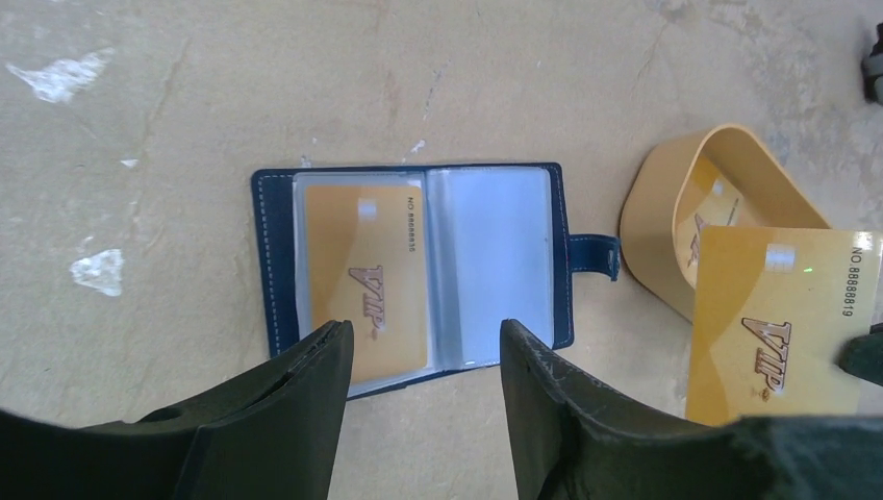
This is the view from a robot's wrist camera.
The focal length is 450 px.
[request] To keep away from the card holder at 470,252, should the gripper head left or head right? Return JSON.
[reply] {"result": "left"}
[request] Assuming the fingertips can cover 13 cm in a straight line, is the gold credit card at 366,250 too far for them to reach? Return JSON.
[reply] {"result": false}
[request] Does a forward translation of 10 cm leave the gripper's fingertips short of the point level with the card holder at 470,252? Return JSON.
[reply] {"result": false}
